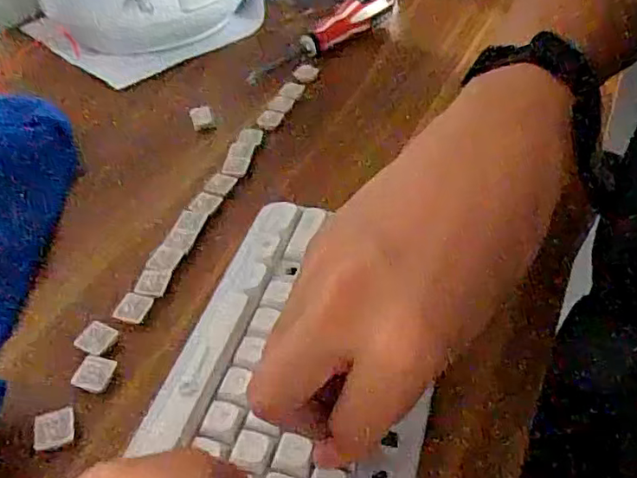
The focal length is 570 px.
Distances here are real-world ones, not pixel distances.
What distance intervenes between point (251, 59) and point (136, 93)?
0.11m

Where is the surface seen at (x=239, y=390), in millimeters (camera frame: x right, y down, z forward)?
(-38, 73, 276)

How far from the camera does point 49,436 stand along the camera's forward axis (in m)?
0.27

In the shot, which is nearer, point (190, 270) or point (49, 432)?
point (49, 432)

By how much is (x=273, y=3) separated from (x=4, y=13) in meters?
0.29

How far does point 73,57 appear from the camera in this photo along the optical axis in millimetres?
585

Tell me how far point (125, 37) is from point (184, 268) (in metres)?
0.31

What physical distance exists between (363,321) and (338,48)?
0.40 m

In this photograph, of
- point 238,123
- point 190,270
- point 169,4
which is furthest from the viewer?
point 169,4

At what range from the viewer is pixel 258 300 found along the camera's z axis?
31.3cm

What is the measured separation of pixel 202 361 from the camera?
11.14 inches

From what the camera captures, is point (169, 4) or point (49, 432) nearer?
point (49, 432)

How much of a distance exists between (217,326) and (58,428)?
89 millimetres

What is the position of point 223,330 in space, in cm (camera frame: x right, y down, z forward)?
(-4.9, 4.7, 29.4)

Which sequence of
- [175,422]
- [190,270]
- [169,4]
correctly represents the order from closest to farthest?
[175,422]
[190,270]
[169,4]

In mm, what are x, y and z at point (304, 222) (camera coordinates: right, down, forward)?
(-9, -10, 354)

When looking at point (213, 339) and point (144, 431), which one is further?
point (213, 339)

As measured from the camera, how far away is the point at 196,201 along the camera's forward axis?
1.275 feet

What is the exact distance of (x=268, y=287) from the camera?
0.32 m

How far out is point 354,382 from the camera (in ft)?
0.66

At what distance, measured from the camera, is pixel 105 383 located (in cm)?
29.6

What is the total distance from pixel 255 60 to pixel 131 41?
0.14 meters

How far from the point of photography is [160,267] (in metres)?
0.35
